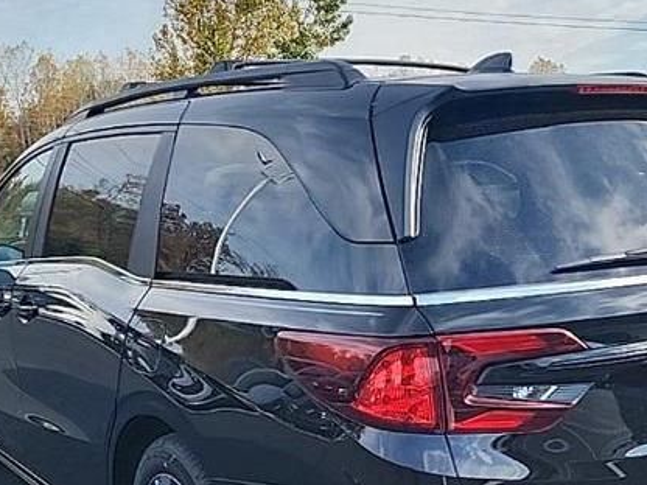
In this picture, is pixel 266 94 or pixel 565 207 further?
pixel 266 94

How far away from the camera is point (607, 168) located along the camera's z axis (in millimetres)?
2601

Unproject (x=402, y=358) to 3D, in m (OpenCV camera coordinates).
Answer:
(0.18, 0.27, 2.18)

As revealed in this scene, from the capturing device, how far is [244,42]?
3113 centimetres

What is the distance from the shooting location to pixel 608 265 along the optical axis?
2.41 m

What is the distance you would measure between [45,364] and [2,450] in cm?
93

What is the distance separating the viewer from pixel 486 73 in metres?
2.99

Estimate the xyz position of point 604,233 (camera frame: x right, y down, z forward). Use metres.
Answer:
(0.73, -0.02, 2.48)

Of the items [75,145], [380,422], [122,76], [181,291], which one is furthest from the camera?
[122,76]

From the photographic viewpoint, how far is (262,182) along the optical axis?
2770mm

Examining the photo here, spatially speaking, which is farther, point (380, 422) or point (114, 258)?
point (114, 258)

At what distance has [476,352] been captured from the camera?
2178 mm

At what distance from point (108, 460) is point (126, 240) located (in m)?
0.76

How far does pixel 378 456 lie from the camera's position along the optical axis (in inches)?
85.8

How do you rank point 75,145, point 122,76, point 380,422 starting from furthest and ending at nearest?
point 122,76 → point 75,145 → point 380,422

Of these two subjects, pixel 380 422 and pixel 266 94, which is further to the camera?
pixel 266 94

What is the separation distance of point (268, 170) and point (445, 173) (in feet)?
1.90

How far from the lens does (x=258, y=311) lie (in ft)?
8.39

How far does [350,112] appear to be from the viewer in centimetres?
257

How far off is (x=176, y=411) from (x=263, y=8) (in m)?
29.2

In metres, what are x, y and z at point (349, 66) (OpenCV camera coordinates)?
(0.08, -0.51, 2.84)

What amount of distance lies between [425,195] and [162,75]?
100 ft

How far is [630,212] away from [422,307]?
0.73m
